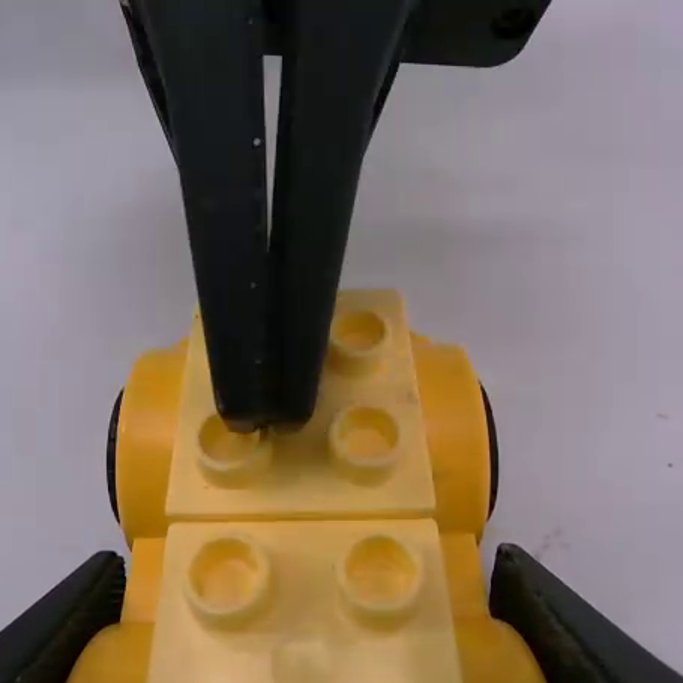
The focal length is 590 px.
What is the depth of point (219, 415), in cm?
7.0
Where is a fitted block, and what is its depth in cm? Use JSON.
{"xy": [297, 619], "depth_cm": 6.2}
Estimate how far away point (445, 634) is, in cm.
6.1
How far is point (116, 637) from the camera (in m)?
0.066
